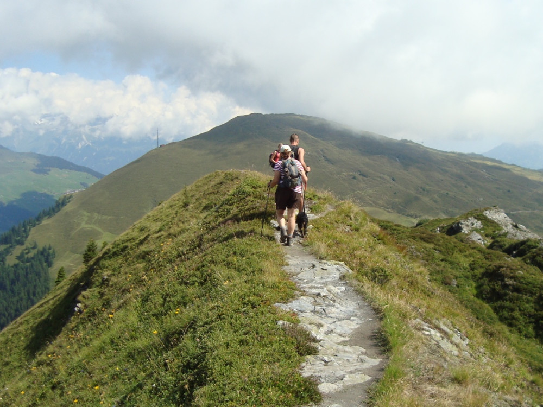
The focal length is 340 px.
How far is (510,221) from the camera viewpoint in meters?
44.1

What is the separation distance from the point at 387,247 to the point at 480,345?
535 centimetres

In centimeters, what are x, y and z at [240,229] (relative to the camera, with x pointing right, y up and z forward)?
(-118, -101, 1297)

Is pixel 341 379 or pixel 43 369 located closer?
pixel 341 379

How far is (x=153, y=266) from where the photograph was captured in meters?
15.1

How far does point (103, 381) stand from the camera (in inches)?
322

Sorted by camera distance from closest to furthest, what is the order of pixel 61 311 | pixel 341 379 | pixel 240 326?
1. pixel 341 379
2. pixel 240 326
3. pixel 61 311

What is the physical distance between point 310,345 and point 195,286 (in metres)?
4.52

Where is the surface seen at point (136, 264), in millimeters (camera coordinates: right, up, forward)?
(-6857, -3092, 17094)

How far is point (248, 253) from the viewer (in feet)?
34.9

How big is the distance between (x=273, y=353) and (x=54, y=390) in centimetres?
799

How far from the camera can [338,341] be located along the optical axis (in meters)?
6.86

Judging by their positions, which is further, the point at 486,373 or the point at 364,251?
the point at 364,251

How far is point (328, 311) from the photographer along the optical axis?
802 cm

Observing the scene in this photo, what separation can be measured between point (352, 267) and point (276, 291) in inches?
137

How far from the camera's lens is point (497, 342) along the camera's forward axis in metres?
10.9

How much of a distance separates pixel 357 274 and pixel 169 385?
6.12 m

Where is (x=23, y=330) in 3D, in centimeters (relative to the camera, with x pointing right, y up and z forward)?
(-1512, -776, 2059)

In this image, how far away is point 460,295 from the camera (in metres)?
20.2

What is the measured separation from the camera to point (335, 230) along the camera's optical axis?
13.8 m

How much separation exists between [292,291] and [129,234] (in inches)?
704

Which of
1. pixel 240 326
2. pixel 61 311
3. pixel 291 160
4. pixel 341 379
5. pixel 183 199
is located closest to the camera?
pixel 341 379

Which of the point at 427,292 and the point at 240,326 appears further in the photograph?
the point at 427,292
